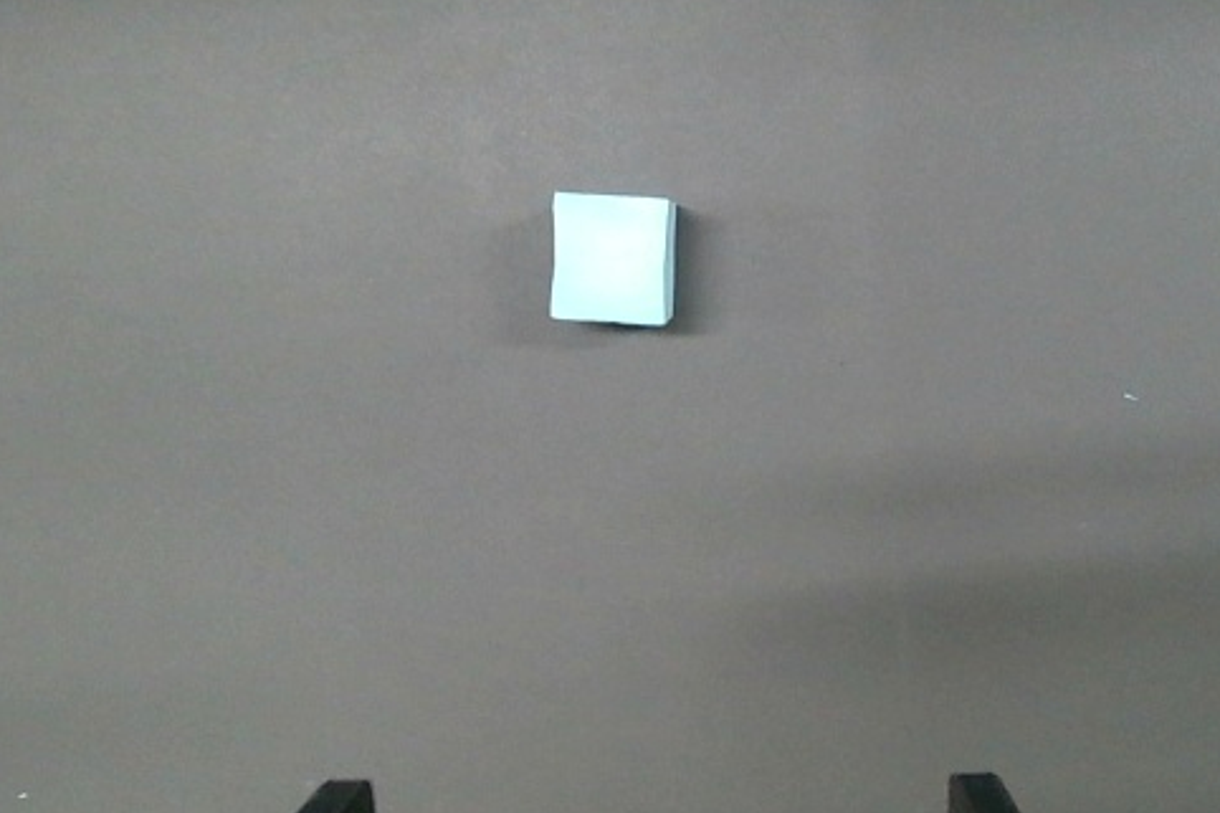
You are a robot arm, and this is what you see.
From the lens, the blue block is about 48.7 centimetres away.
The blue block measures 5.8 centimetres across.
